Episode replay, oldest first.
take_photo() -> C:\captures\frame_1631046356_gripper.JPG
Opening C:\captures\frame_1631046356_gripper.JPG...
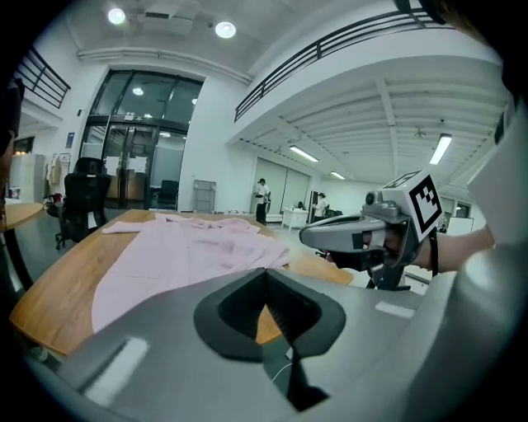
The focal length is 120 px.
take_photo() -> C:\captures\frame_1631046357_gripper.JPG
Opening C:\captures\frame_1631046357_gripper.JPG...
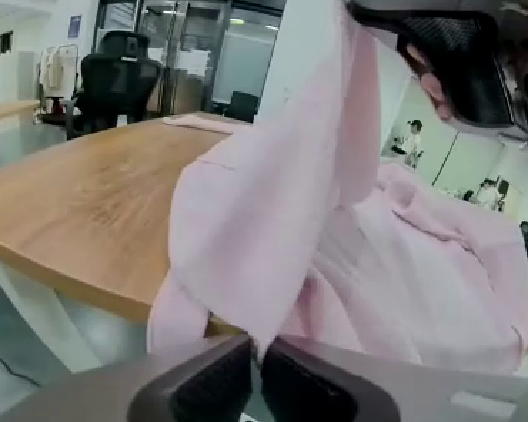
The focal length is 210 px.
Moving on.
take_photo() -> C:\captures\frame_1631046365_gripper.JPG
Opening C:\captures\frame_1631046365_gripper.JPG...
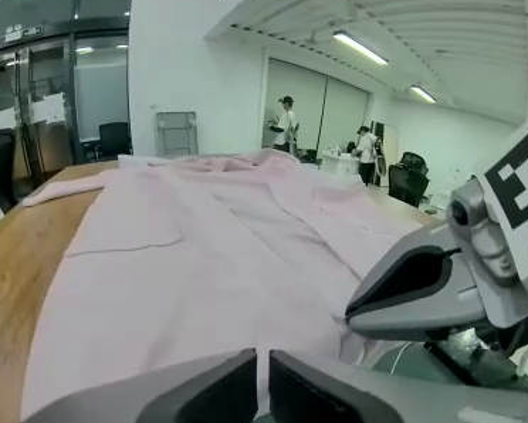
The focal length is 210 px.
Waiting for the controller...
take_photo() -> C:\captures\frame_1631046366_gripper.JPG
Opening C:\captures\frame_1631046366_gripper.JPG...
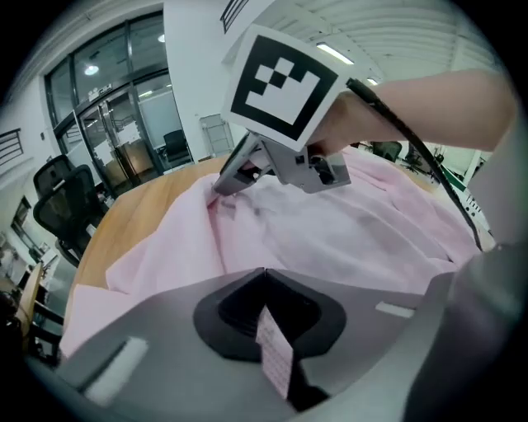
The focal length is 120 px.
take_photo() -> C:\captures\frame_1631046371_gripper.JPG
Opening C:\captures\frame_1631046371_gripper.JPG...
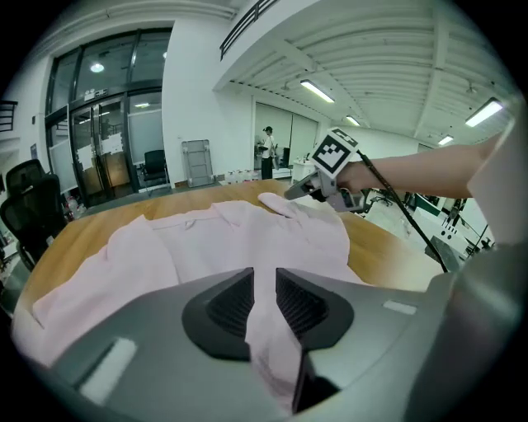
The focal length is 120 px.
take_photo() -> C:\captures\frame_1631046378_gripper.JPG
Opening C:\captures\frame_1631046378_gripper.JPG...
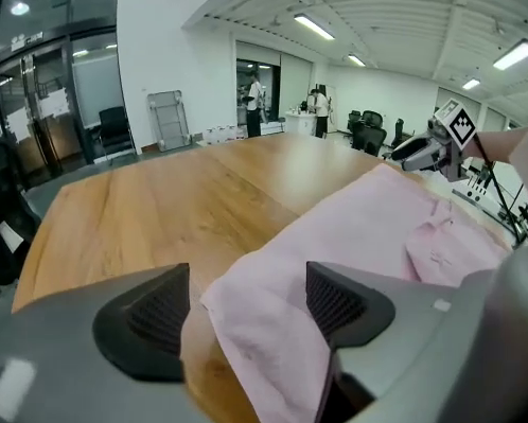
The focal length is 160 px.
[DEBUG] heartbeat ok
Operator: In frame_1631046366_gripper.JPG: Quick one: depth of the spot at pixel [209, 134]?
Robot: Roughly 2.57 m.
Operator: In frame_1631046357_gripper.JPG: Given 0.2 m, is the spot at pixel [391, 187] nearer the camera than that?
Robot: no
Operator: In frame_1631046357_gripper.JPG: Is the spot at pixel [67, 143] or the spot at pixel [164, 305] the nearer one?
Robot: Closer: the spot at pixel [164, 305]
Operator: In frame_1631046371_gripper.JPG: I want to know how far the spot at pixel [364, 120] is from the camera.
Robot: 3.18 m or so.
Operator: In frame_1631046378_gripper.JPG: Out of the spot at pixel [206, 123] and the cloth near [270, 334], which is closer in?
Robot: It looks like the cloth near [270, 334] is nearer.
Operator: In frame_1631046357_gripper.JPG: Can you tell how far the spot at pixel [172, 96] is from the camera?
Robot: Approximately 3.66 m.
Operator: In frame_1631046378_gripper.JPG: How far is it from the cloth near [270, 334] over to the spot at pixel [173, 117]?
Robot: roughly 3.42 m
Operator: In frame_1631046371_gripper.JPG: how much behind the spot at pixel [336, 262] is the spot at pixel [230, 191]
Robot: That's about 0.28 m.
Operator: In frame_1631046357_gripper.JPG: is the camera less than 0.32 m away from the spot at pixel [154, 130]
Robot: no
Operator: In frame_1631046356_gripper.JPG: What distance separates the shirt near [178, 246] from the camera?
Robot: Maybe 0.40 m.
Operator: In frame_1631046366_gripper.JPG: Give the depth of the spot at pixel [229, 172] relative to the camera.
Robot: Close to 0.14 m.
